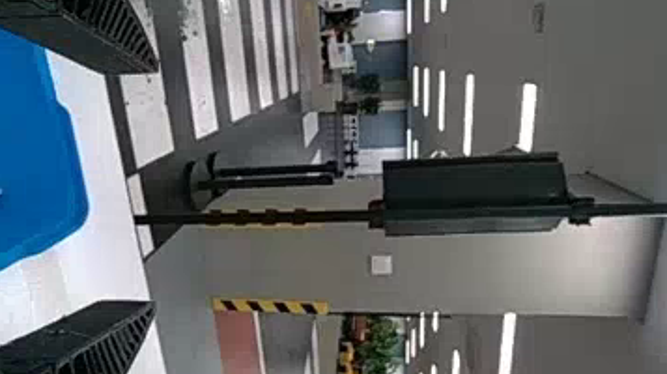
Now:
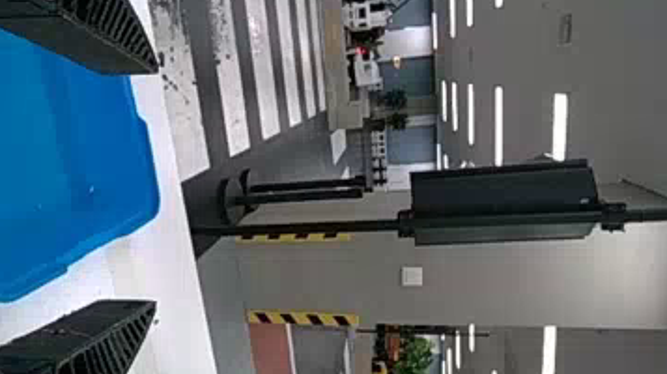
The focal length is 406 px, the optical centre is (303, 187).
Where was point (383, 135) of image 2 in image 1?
[356, 119]
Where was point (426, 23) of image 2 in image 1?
[401, 7]
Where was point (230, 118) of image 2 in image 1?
[197, 99]
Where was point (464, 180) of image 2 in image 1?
[436, 171]
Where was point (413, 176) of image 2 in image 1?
[385, 165]
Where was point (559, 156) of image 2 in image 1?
[526, 146]
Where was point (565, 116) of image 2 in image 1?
[533, 107]
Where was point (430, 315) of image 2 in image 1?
[398, 302]
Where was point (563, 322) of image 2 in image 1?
[522, 309]
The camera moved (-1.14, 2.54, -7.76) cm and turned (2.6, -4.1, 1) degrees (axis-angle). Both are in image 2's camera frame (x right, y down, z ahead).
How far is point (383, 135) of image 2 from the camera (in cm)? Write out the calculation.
Match in image 1: (356, 119)
Lens distortion: small
With the camera's turn undone = (356, 119) rotated by (-2.6, 4.1, -1) degrees = (384, 136)
Shift in x = 384 - 383 = 1 px, too small to triangulate
Depth ≈ 1266.3 cm
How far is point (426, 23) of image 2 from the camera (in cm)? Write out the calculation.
Match in image 1: (401, 7)
Lens distortion: small
With the camera's turn undone = (401, 7) rotated by (-2.6, 4.1, -1) degrees = (427, 23)
Shift in x = 427 - 426 = 1 px, too small to triangulate
Depth ≈ 1155.7 cm
